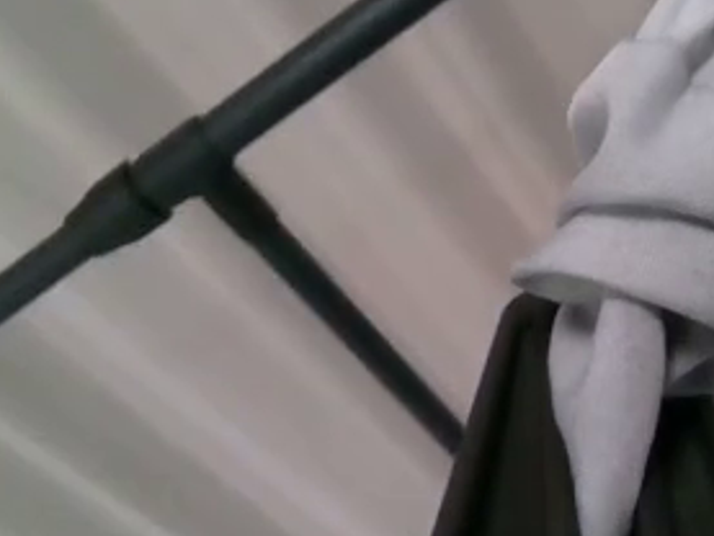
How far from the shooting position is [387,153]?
109.1 cm

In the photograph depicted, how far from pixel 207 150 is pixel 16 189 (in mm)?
628

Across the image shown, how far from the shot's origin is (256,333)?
1168mm

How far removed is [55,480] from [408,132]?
678mm

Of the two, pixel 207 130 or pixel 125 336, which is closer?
pixel 207 130

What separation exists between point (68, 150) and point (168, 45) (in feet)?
0.534

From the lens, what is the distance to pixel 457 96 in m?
1.071

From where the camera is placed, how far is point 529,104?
1094 millimetres

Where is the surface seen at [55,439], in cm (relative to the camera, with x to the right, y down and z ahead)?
(-39.5, 23.1, 118.6)

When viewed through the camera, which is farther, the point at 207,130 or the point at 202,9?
the point at 202,9

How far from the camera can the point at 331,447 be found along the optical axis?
51.12 inches

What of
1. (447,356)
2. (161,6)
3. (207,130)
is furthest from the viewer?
(447,356)

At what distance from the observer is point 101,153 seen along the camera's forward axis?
984mm

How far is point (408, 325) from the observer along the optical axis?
3.991 feet

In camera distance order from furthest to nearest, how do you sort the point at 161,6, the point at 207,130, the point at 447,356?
the point at 447,356, the point at 161,6, the point at 207,130

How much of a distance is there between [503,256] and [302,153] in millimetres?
321

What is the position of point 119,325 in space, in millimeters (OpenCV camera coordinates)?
(-293, 76, 1125)

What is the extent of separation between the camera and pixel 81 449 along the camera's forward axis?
120.5 cm

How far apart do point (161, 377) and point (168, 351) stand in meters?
0.041

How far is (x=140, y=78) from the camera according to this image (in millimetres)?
953

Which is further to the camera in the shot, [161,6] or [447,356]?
[447,356]

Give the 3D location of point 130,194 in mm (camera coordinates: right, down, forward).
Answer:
(-110, -36, 447)

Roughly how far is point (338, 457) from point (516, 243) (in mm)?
432
